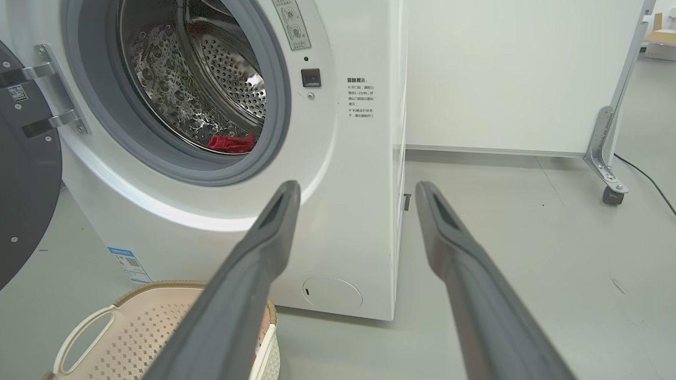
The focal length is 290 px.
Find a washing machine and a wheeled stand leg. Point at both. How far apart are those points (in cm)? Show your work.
Washing machine: at (184, 70), depth ≈ 70.1 cm
Wheeled stand leg: at (615, 191), depth ≈ 75.8 cm
Difference across the image ≈ 114.7 cm
Depth difference = 75.8 − 70.1 = 5.7 cm
Total distance = √(difference across the image² + depth difference²) = √(114.7² + 5.7²) = 114.8 cm
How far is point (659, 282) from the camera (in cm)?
56.5
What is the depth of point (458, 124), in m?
0.918
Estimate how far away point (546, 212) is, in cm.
78.1
